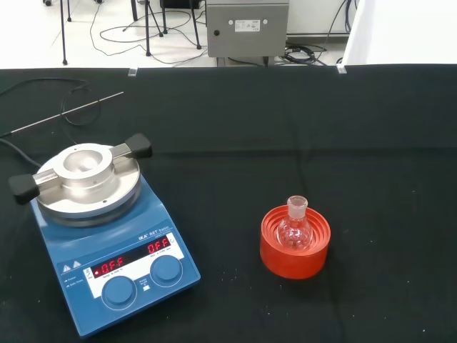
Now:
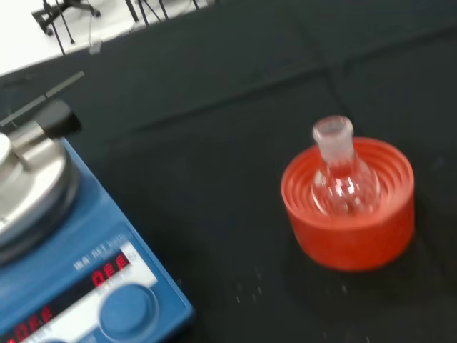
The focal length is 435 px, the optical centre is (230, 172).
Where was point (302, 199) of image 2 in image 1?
[270, 232]
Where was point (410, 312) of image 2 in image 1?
[311, 304]
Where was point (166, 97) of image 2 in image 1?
[188, 135]
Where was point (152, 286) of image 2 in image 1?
[181, 259]
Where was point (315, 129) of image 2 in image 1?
[289, 199]
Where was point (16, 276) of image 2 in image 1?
[101, 235]
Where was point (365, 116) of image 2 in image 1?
[314, 191]
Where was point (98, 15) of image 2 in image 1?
[99, 1]
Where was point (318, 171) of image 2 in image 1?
[283, 220]
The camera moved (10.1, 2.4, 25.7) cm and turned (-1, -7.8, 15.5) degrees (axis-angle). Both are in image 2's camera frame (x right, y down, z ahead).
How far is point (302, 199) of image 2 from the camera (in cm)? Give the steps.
Same point in image 1: (270, 232)
Lens distortion: small
Without the rotation = (270, 232) rotated by (1, 7.8, -15.5) degrees = (344, 204)
Shift in x = 344 − 302 = 42 px
Pixels from centre = 344 − 230 = 114 px
Depth = (focal length × move right − pixels from centre × move ahead) ÷ shift = (435 × 10.1 − 114 × 25.7) ÷ 42 = (4393.5 − 2929.8) ÷ 42 = 1463.7 ÷ 42 = 34.9 cm
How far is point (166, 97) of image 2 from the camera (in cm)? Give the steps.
Same point in image 1: (188, 135)
Lens distortion: small
Without the rotation = (188, 135) rotated by (1, 7.8, -15.5) degrees = (237, 132)
Shift in x = 237 − 166 = 71 px
Pixels from centre = 237 − 230 = 7 px
Depth = (focal length × move right − pixels from centre × move ahead) ÷ shift = (435 × 10.1 − 7 × 25.7) ÷ 71 = (4393.5 − 179.9) ÷ 71 = 4213.6 ÷ 71 = 59.3 cm
